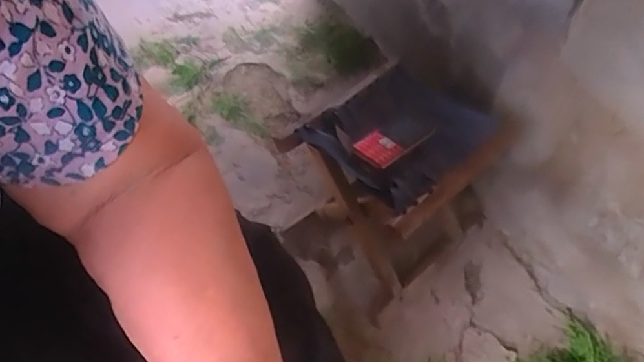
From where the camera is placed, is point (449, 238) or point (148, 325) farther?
point (449, 238)

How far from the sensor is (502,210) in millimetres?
904

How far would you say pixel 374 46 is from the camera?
1.262m

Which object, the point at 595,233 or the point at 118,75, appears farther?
the point at 595,233

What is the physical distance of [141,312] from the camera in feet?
0.813

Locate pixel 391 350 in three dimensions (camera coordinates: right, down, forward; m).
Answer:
(0.104, 0.255, 0.775)

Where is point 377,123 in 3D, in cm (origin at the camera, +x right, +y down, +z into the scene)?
(7.8, -8.1, 72.0)

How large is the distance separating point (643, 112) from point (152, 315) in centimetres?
71.9

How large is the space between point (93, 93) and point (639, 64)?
0.718 meters

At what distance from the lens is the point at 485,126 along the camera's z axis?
2.319ft

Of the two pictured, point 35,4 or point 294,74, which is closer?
point 35,4

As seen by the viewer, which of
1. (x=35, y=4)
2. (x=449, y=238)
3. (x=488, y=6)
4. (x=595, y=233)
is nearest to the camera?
(x=35, y=4)

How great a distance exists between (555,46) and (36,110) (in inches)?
32.07

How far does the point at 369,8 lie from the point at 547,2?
1.563 ft

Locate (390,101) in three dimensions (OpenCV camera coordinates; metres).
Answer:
(0.101, -0.118, 0.755)

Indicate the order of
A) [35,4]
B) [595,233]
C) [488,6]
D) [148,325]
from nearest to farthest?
[35,4] → [148,325] → [595,233] → [488,6]

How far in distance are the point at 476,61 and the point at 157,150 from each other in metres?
0.808

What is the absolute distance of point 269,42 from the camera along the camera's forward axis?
125.8 cm

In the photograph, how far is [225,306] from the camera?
24.0 cm

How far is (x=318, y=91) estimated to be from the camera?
3.609 feet

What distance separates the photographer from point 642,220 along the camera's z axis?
701 millimetres

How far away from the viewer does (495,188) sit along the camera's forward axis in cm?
91.6

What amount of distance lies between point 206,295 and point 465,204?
745 millimetres
